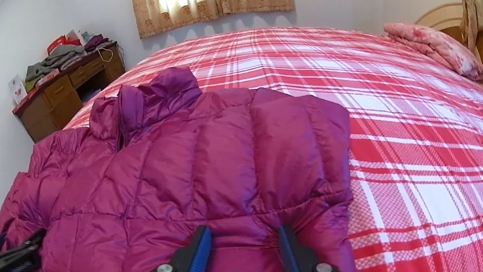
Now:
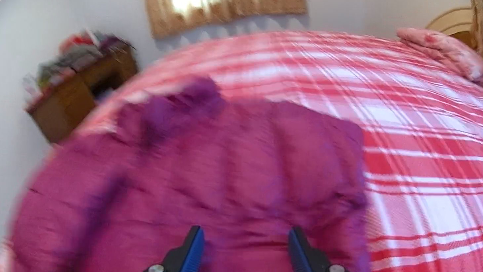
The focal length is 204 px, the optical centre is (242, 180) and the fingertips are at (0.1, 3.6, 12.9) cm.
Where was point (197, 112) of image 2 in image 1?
[173, 104]
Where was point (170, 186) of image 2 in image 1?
[139, 176]
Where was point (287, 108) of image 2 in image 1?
[266, 96]
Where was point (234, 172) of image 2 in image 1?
[206, 162]
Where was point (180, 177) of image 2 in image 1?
[150, 168]
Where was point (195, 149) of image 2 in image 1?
[167, 137]
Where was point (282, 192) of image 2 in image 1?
[255, 185]
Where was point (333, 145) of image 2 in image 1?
[314, 133]
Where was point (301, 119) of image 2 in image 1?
[279, 105]
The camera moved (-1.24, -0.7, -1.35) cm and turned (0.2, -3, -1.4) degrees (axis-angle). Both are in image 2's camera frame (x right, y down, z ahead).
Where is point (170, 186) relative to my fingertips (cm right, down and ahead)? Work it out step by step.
Match in image 1: (139, 176)
Lens distortion: too large to triangulate
Depth: about 16.4 cm
Right of the camera: about -6.1 cm
Down from the camera: about 0.5 cm
Offset = (right, down, depth) - fingertips = (-6.1, 0.5, 16.4) - (0.1, 3.6, 12.9) = (-6.2, -3.1, 3.5) cm
If I closed now, would that point be between the fingertips? no
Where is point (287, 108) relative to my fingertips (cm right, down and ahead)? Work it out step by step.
Match in image 1: (266, 96)
Lens distortion: too large to triangulate
Depth: about 21.1 cm
Right of the camera: about 5.0 cm
Down from the camera: about -7.9 cm
Offset = (right, down, depth) - fingertips = (5.0, -7.9, 21.1) - (0.1, 3.6, 12.9) = (4.9, -11.5, 8.2) cm
If I closed now, would that point be between the fingertips? no
